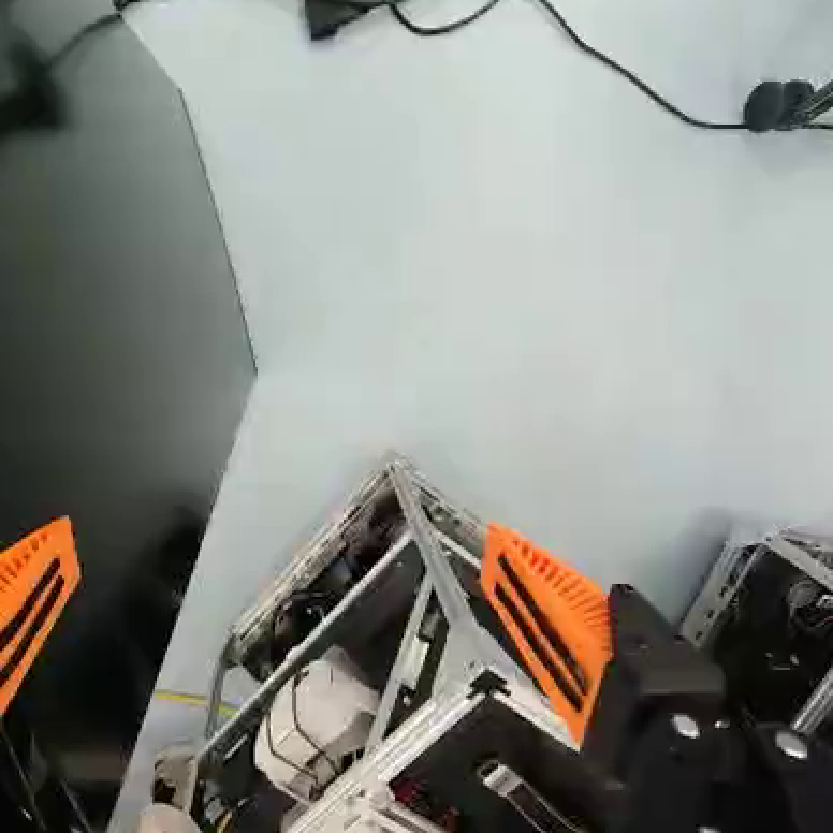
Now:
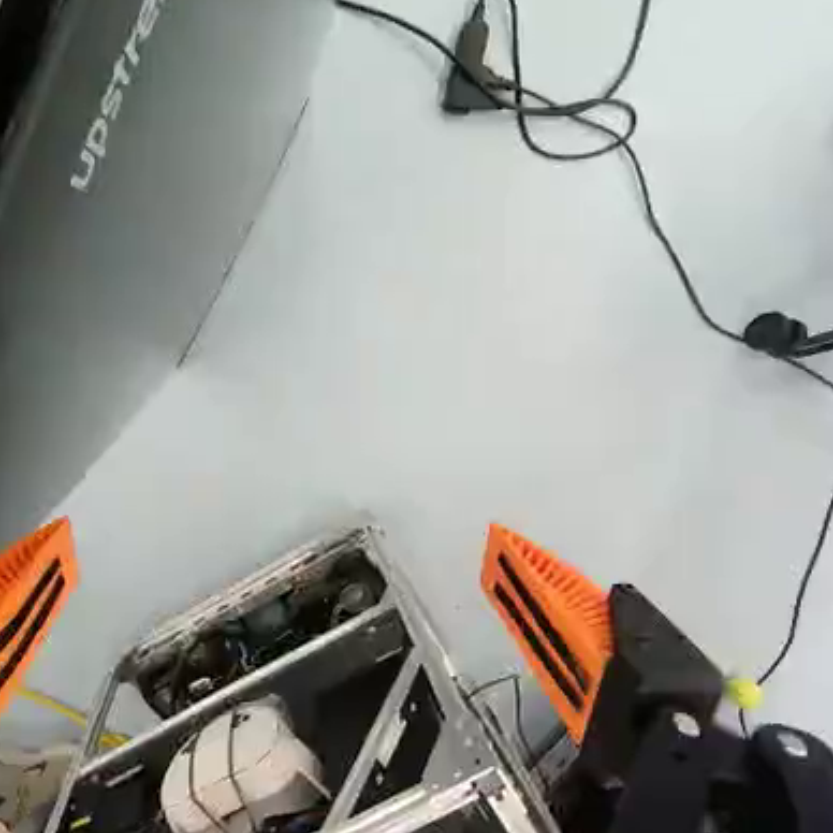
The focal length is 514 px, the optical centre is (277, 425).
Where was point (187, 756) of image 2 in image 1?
[266, 719]
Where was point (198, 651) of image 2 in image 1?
[281, 624]
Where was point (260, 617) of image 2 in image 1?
[331, 577]
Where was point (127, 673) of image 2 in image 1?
[233, 658]
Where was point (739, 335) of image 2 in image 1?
[738, 124]
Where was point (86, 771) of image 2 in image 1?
[206, 750]
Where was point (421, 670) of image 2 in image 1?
[433, 592]
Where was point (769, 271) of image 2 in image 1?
[737, 36]
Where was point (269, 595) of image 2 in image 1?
[328, 556]
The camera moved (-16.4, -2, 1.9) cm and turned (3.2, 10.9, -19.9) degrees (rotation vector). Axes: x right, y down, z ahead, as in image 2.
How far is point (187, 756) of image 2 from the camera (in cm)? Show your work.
In image 1: (266, 719)
Lens distortion: small
Corrected for the turn = (266, 719) rotated by (-3.2, -10.9, 19.9) degrees = (52, 731)
Parallax in x = 52 - 187 = -135 px
Pixels from centre = 52 - 277 = -225 px
Depth = (focal length * move right - pixels from centre * move ahead) / parallax = (514 * (-16.4) - (-225) * 1.9) / (-135) = (-8429.6 - (-427.5)) / (-135) = -8002.1 / (-135) = 59.3 cm
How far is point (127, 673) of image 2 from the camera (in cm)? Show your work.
In image 1: (233, 658)
Lens distortion: small
Corrected for the turn = (233, 658) rotated by (-3.2, -10.9, 19.9) degrees = (41, 657)
Parallax in x = 41 - 127 = -86 px
Pixels from centre = 41 - 277 = -236 px
Depth = (focal length * move right - pixels from centre * move ahead) / parallax = (514 * (-16.4) - (-236) * 1.9) / (-86) = (-8429.6 - (-448.4)) / (-86) = -7981.2 / (-86) = 92.8 cm
